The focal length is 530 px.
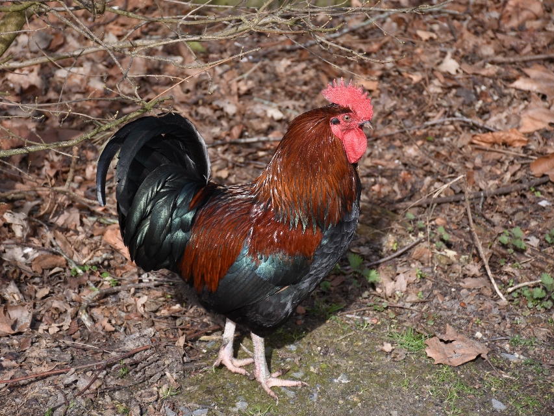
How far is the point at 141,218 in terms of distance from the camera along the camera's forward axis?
3707 millimetres

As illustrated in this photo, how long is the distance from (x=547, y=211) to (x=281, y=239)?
3224 mm

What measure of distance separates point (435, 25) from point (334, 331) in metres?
5.11

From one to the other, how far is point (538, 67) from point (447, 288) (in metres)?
3.82

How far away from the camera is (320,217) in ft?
12.6

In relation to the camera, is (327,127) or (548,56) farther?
(548,56)

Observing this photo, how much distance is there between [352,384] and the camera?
4031 mm

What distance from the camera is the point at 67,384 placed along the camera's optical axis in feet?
12.6

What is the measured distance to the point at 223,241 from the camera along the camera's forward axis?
378cm

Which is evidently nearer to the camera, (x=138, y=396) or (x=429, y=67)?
(x=138, y=396)

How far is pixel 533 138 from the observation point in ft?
20.4

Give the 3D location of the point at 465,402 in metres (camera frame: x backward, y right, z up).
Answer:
(-3.91, 1.37, -1.42)

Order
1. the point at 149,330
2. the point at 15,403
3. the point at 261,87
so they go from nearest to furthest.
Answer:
the point at 15,403, the point at 149,330, the point at 261,87

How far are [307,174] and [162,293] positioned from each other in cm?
190

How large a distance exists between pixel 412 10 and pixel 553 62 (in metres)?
4.23

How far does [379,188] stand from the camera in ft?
19.1

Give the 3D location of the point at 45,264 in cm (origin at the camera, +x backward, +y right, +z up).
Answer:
(-470, -205, -50)

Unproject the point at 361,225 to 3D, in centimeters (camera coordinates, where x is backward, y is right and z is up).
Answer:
(-550, 87, -18)

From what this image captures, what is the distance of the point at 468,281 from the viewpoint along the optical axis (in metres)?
4.90

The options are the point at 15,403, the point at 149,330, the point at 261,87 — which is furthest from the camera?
the point at 261,87

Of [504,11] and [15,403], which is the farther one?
[504,11]

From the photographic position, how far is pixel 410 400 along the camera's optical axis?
391cm

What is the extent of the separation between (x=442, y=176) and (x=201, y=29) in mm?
3806
